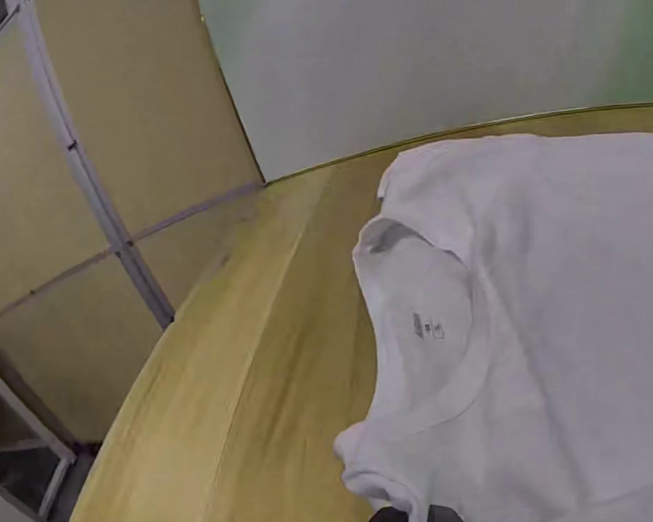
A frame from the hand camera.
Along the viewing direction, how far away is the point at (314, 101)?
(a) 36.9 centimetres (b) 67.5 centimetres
b
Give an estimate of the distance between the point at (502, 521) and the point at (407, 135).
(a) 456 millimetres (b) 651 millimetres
b
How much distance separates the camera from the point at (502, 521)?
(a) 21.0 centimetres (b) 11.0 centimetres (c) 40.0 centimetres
b
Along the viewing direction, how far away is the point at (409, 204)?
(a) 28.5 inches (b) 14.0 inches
b
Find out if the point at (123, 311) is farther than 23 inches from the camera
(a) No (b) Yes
b
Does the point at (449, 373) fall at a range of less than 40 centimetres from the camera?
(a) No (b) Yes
b
